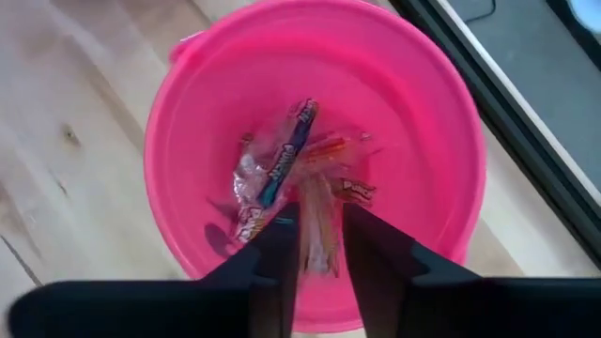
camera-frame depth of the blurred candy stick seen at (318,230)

Approximately 20.9cm.

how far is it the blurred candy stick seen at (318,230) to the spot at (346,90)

I'd say 9.5cm.

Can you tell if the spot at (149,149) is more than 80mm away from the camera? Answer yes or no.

Yes

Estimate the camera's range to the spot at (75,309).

I'd estimate 3.3cm.

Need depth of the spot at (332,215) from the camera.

Roughly 22.1cm.

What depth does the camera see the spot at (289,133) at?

It's roughly 21.6cm from the lens.

